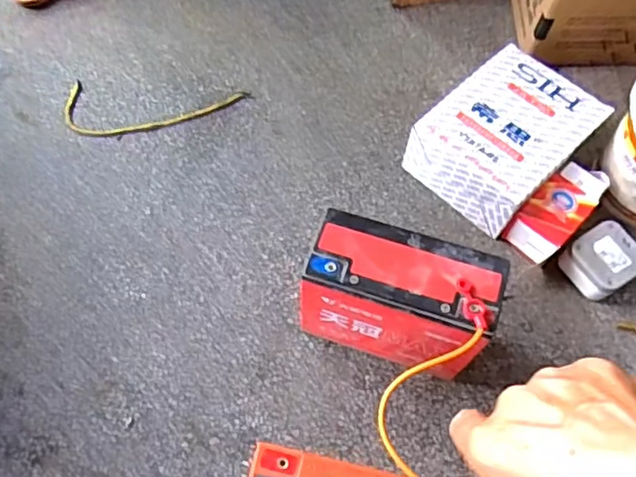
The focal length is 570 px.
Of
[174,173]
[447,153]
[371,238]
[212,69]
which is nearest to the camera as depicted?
[371,238]

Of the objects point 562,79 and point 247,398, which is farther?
point 562,79

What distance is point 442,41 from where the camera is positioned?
878 millimetres

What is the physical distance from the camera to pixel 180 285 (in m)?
0.692

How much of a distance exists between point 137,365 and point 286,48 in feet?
1.674

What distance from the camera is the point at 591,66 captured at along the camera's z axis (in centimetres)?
85.7

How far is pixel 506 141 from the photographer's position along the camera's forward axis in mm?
690

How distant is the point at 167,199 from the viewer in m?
0.748

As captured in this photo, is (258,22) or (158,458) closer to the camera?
(158,458)

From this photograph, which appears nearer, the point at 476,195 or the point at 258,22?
the point at 476,195

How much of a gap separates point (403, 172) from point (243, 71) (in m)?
0.284

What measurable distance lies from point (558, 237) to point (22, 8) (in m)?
0.864

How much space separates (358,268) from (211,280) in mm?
243

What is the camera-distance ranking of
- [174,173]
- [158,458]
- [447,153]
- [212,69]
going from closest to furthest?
[158,458] < [447,153] < [174,173] < [212,69]

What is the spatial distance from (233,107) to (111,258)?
27.8 centimetres

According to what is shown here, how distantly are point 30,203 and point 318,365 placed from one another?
0.435m

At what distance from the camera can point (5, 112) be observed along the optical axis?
2.654 ft

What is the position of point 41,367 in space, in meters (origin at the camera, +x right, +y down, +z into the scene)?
(-0.324, 0.151, 0.637)

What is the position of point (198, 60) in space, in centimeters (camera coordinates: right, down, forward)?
(-17.9, -26.6, 85.4)

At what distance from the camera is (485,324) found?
498 mm

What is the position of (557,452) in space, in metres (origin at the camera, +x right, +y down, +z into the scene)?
(0.095, 0.085, 0.227)

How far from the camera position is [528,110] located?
712 millimetres

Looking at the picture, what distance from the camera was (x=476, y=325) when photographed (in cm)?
49.9
